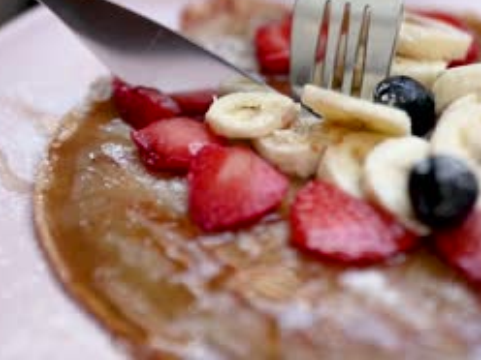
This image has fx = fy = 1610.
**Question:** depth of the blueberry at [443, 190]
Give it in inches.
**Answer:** 13.6

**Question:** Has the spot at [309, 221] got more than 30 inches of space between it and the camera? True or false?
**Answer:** false

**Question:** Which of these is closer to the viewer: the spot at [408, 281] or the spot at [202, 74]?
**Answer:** spot at [408, 281]

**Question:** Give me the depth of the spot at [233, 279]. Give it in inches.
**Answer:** 13.9

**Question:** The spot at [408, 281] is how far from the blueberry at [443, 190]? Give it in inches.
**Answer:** 0.9

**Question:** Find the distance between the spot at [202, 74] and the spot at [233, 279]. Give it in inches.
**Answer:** 2.8

